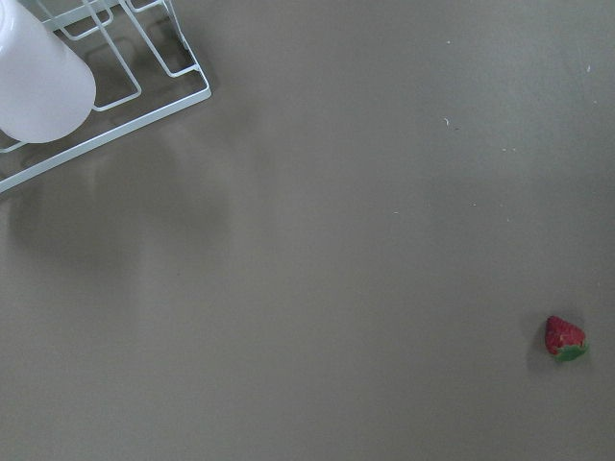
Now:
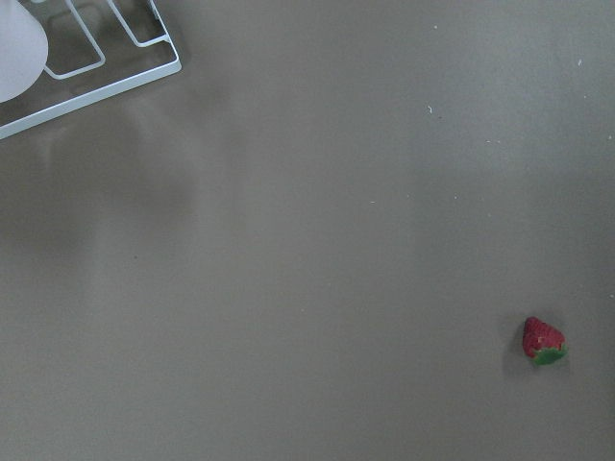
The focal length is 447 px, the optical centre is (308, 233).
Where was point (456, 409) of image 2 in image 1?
[484, 406]
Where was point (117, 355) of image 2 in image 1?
[166, 366]
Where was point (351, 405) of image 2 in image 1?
[384, 405]
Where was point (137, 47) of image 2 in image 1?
[170, 77]
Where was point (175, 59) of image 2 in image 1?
[205, 86]
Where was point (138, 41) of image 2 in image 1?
[171, 72]
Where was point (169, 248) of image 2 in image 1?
[208, 264]
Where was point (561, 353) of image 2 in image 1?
[583, 350]
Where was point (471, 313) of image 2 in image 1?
[494, 314]
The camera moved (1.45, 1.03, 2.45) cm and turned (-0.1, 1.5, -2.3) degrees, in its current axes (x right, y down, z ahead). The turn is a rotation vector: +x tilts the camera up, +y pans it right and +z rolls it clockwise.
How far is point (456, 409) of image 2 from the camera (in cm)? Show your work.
Same point in image 1: (484, 406)
Lens distortion: small
Without the rotation = (484, 406) rotated by (0.1, -1.5, 2.3) degrees = (464, 410)
Parallax in x = 464 − 456 = 8 px, too small to triangulate
Depth by eye ≈ 35.5 cm
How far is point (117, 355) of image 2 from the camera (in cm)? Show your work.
Same point in image 1: (166, 366)
Lens distortion: small
Without the rotation = (166, 366) rotated by (0.1, -1.5, 2.3) degrees = (148, 360)
Parallax in x = 148 − 117 = 31 px
Pixels from centre = 148 − 308 = -160 px
Depth = (focal length × move right − pixels from centre × move ahead) / parallax = (447 × 1.45 − (-160) × 2.45) / 31 = (648.15 − (-392)) / 31 = 1040.15 / 31 = 33.6 cm
